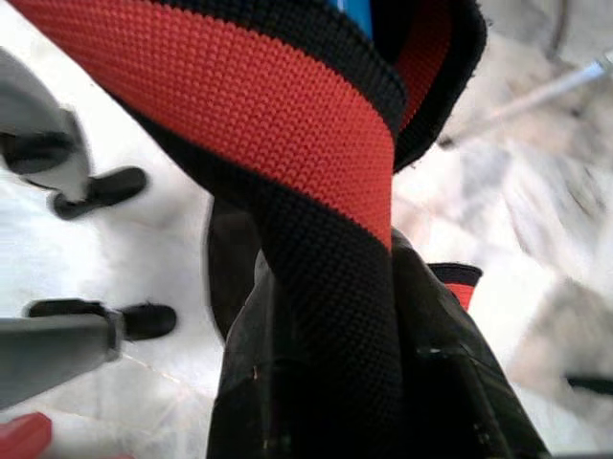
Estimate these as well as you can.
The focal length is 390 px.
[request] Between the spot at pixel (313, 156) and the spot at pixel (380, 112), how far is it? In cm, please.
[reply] That's roughly 1.2 centimetres.
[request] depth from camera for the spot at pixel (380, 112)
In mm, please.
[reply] 57 millimetres or so.
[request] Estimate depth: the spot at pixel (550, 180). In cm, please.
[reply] Depth: 102.9 centimetres.
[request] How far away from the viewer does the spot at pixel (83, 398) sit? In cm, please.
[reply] Its depth is about 72.6 centimetres.
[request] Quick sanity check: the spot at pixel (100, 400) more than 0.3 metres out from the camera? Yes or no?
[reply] yes
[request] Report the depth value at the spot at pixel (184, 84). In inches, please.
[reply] I'd say 2.1 inches.
